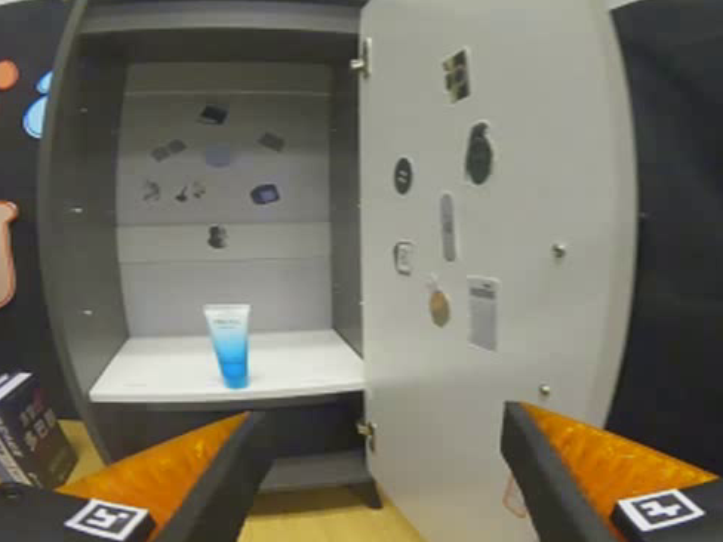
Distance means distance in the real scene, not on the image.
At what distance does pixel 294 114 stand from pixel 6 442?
2.793 ft

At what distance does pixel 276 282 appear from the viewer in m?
0.952

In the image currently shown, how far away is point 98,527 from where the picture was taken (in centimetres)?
7.6

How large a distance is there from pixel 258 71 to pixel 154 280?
45.0cm

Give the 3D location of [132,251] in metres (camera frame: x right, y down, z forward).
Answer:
(-0.430, -0.030, 0.847)

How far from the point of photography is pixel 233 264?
0.920 metres

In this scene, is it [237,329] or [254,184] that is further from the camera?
[254,184]

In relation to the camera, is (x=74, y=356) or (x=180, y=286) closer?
(x=74, y=356)

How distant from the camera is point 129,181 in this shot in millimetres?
828

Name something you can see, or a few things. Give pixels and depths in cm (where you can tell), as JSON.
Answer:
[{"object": "door", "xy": [497, 219]}, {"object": "cabinet", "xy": [92, 190]}, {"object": "shelf", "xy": [298, 370]}, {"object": "tube", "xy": [230, 344], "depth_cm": 62.7}]

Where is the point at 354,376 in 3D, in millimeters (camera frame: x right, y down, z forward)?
(-10, 159, 730)

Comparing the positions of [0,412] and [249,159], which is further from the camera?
[249,159]

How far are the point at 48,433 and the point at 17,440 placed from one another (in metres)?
0.113

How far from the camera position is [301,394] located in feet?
2.232

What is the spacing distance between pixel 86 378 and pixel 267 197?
50.4 centimetres

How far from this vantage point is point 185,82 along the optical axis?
0.838m

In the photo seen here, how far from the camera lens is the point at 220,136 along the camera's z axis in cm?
87.8

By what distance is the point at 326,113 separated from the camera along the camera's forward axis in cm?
94.0
